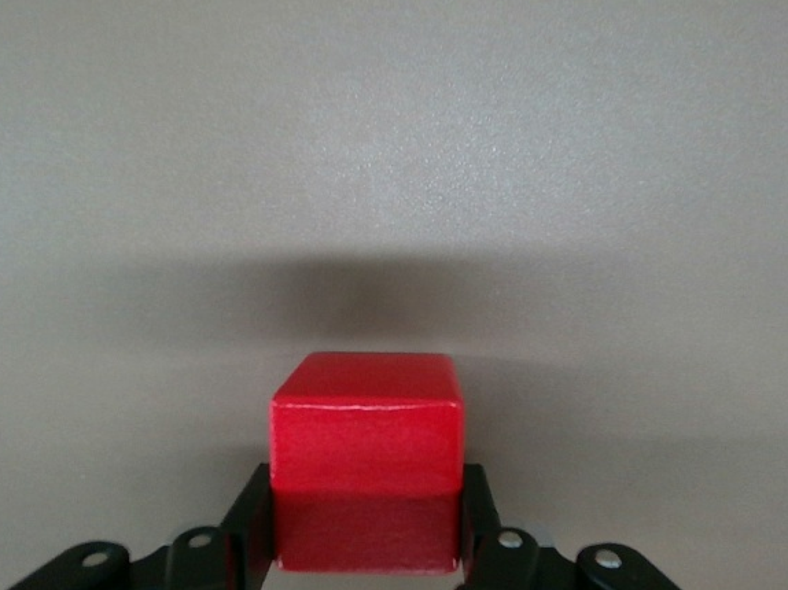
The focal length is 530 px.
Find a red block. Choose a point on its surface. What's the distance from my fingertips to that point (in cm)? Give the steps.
Where the fingertips would meet: at (369, 492), depth ≈ 16.4 cm
Red block: at (365, 426), depth ≈ 13.8 cm
Forward = object depth − fingertip depth = 13.8 − 16.4 = -2.6 cm
Right of the fingertips ≈ 0.1 cm
Down from the fingertips ≈ -2.7 cm
Total distance = √(forward² + right² + down²) = √((-2.6)² + 0.1² + (-2.7)²) = 3.7 cm
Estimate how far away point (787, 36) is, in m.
0.17
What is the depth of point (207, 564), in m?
0.11
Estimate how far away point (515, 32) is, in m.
0.17
